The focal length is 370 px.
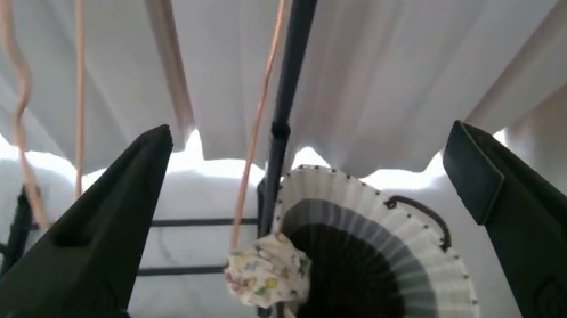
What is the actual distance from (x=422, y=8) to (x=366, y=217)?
47.6cm

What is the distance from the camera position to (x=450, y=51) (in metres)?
0.803

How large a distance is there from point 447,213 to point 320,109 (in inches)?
24.30

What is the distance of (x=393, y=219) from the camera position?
2.686 ft

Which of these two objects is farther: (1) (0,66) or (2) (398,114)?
(2) (398,114)

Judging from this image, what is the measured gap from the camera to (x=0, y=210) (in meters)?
1.124

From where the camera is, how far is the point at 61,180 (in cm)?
117.7

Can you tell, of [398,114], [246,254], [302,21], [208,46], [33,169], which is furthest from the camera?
[33,169]

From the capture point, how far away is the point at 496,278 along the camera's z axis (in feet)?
3.916

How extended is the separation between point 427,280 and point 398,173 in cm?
53.4

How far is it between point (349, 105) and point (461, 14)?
0.347 metres

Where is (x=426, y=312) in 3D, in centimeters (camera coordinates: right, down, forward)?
(32.8, 35.4, 86.7)

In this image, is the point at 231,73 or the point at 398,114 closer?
the point at 231,73

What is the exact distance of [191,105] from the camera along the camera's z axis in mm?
1017

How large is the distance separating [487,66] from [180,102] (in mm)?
766

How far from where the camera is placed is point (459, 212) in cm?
127.7

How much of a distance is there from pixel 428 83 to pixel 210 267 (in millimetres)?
801

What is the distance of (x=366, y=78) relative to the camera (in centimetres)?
87.2

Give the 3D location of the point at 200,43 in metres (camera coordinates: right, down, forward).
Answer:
(-0.178, -0.247, 0.778)

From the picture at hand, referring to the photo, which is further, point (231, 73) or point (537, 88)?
point (537, 88)

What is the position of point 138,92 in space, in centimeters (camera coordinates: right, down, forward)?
(-36.7, -16.9, 92.7)

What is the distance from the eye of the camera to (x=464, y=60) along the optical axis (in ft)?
2.735

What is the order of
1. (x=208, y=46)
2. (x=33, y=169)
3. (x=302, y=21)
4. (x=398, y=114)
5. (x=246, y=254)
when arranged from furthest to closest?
(x=33, y=169)
(x=398, y=114)
(x=208, y=46)
(x=246, y=254)
(x=302, y=21)
